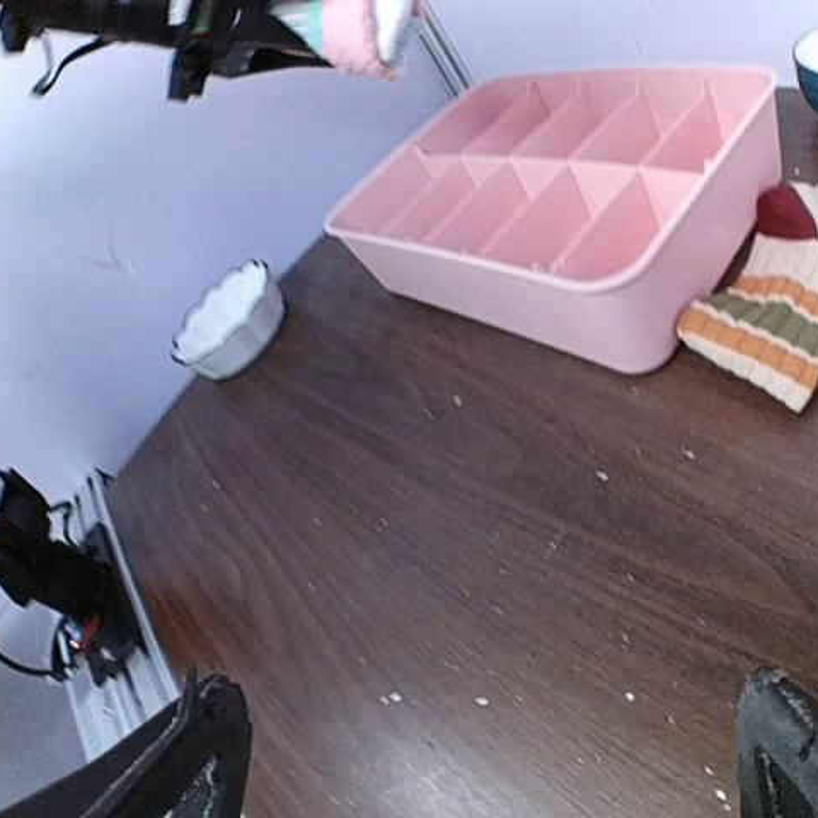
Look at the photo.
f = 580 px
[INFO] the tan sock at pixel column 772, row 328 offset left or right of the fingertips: Right by 15.4 centimetres
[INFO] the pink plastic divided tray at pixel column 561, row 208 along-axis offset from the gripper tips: 34.4 centimetres
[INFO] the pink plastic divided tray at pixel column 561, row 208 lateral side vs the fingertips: Right
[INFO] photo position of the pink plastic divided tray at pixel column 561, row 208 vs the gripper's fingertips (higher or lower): Higher
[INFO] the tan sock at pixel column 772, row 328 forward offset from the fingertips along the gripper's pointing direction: 21.2 centimetres
